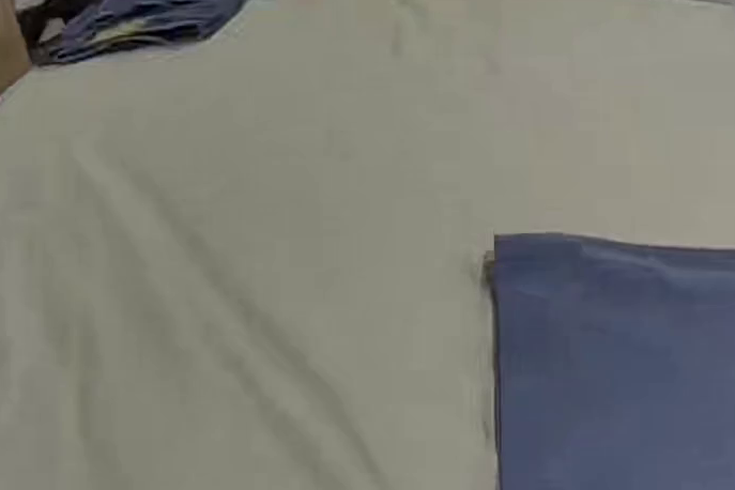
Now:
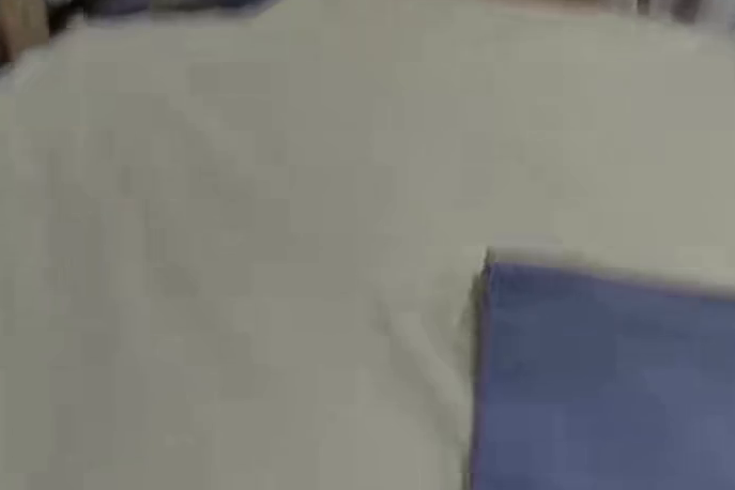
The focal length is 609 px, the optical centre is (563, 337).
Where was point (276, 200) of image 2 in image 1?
[225, 341]
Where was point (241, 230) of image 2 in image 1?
[186, 394]
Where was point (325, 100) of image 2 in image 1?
[282, 164]
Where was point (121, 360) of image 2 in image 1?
out of view
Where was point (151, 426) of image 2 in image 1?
out of view
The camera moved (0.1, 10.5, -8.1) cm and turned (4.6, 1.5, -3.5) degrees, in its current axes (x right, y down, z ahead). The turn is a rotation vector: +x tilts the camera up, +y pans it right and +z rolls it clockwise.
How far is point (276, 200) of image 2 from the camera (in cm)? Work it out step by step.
Match in image 1: (225, 341)
Lens distortion: too large to triangulate
Estimated depth: about 36.9 cm
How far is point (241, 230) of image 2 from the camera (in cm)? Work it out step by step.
Match in image 1: (186, 394)
Lens distortion: too large to triangulate
Estimated depth: about 34.2 cm
